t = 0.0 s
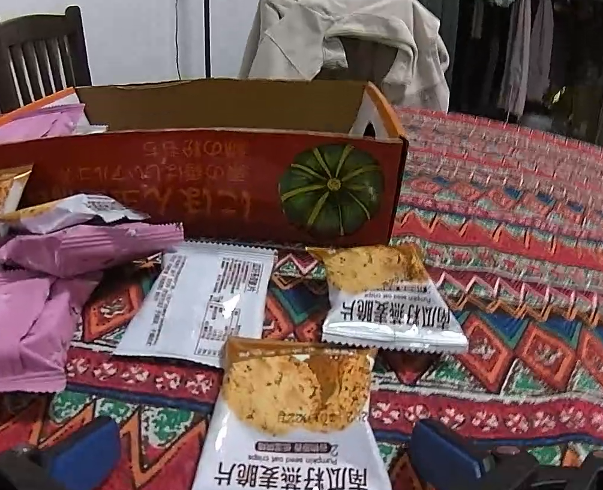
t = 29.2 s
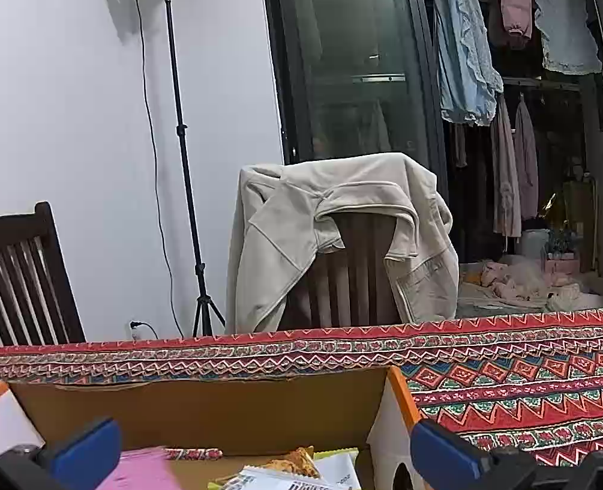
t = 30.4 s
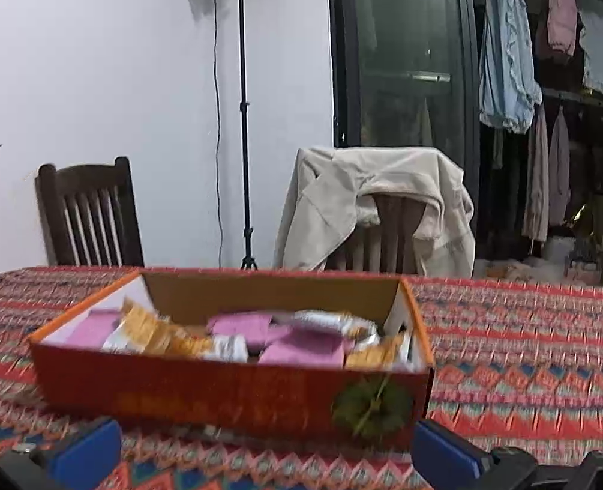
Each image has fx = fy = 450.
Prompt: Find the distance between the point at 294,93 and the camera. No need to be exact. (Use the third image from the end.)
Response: The depth is 439 mm.

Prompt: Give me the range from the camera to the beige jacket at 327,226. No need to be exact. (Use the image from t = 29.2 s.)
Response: The depth is 1088 mm.

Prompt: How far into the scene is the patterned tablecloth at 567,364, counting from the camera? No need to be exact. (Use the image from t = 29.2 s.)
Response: Looks like 401 mm.

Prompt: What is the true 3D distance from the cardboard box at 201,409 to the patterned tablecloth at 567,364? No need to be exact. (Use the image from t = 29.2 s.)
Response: Roughly 370 mm in a straight line.

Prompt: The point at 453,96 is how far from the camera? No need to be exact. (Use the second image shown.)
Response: The camera is 2333 mm from the point at 453,96.

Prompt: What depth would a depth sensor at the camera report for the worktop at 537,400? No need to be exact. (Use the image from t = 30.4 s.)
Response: Roughly 358 mm.

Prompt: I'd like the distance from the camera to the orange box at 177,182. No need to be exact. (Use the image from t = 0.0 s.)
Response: About 253 mm from the camera.

